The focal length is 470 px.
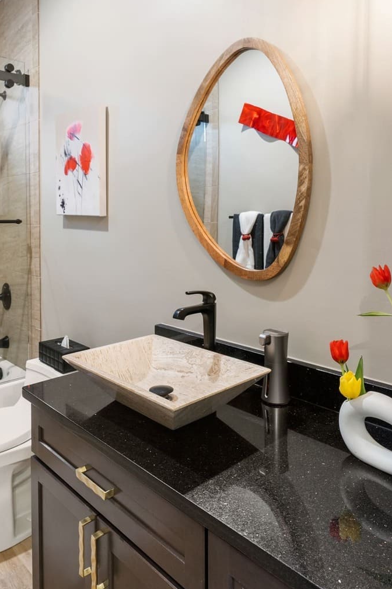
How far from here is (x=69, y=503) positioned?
1.26 m

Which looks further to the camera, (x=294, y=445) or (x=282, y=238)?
(x=282, y=238)

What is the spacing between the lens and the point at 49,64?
8.04 feet

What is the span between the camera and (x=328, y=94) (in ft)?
4.15

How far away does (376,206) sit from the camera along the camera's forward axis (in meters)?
1.18

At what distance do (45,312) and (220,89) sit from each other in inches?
63.9

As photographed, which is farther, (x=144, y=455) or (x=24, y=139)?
(x=24, y=139)

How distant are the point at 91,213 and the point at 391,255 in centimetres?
139

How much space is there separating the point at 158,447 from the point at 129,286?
3.33 feet

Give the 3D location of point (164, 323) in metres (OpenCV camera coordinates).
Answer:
(-0.12, 0.11, 1.84)

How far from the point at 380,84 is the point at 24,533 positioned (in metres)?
2.20

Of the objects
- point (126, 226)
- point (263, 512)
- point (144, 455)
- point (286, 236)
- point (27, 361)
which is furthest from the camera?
point (27, 361)

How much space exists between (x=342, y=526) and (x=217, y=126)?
1216 mm

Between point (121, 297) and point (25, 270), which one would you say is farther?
point (25, 270)

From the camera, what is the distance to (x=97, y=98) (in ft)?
6.91

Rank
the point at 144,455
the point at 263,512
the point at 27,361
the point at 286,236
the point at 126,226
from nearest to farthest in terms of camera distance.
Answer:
the point at 263,512
the point at 144,455
the point at 286,236
the point at 126,226
the point at 27,361

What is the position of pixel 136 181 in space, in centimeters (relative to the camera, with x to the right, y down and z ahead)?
(-24, -46, 192)

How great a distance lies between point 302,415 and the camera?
1.26 meters

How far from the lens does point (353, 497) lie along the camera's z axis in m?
0.89

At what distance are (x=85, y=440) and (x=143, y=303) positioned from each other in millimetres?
824

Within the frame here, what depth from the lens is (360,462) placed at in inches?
40.2

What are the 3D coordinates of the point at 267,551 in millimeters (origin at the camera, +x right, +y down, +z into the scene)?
(110, 395, 735)

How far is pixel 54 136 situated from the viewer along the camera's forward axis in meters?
2.44
